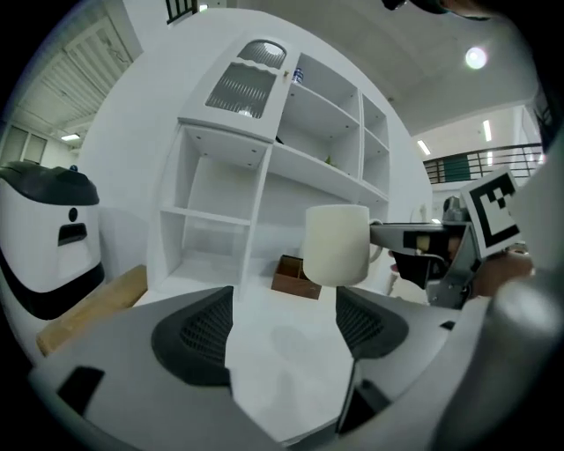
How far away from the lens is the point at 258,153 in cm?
41.8

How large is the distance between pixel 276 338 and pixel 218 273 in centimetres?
36.2

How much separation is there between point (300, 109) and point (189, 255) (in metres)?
0.85

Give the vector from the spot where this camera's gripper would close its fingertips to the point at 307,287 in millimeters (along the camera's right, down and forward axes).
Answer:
(82, 185, 364)

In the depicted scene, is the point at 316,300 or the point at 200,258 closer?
the point at 316,300

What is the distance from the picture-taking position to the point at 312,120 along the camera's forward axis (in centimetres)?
57.0

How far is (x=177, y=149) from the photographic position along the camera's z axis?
0.29 m

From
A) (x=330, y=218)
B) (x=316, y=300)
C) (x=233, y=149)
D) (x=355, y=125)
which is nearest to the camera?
(x=330, y=218)

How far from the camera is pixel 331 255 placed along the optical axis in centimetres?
13.1

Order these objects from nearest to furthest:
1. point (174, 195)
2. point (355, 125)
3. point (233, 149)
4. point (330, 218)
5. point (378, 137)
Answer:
point (330, 218), point (174, 195), point (233, 149), point (355, 125), point (378, 137)

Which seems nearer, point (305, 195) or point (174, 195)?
point (174, 195)

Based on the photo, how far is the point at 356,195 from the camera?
2.248ft

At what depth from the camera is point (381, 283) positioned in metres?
0.62

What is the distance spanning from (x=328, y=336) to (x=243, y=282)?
0.28 metres

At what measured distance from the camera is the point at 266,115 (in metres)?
0.34

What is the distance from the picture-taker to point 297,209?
2.375 feet

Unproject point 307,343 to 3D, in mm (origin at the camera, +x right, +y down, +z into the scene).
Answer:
(57, 278, 247)

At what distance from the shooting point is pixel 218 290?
3.02 inches

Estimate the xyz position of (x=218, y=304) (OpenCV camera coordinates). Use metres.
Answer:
(-0.038, 0.046, 0.066)

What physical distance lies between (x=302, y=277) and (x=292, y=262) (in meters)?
0.09

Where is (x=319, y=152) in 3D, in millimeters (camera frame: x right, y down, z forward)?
(211, -423, 710)

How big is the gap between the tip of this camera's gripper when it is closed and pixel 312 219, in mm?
75

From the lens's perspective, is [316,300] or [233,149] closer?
[233,149]

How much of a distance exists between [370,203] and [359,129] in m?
0.44

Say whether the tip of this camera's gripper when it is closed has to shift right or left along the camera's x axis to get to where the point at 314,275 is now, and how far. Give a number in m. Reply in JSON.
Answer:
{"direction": "right", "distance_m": 0.027}

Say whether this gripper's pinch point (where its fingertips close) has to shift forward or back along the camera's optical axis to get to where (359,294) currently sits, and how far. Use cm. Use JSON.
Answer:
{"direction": "back", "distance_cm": 4.2}

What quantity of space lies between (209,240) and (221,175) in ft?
1.01
